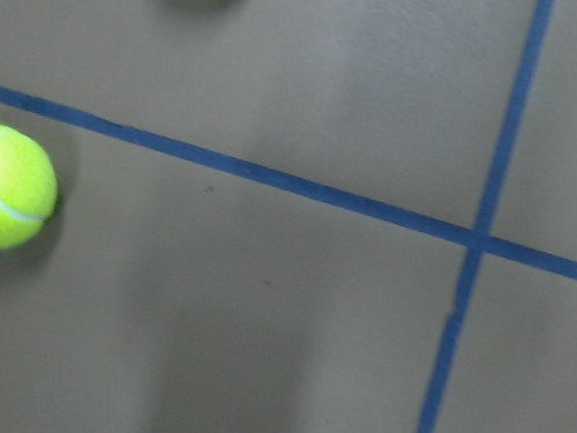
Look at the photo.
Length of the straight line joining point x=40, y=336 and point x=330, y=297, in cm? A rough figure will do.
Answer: 18 centimeters
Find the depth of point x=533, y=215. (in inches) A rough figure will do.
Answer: 12 inches
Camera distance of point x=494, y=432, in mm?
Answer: 309 millimeters
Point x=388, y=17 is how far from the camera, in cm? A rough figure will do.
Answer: 32 centimeters
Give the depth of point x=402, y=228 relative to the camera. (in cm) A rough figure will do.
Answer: 32 centimeters
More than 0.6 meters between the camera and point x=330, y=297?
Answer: no
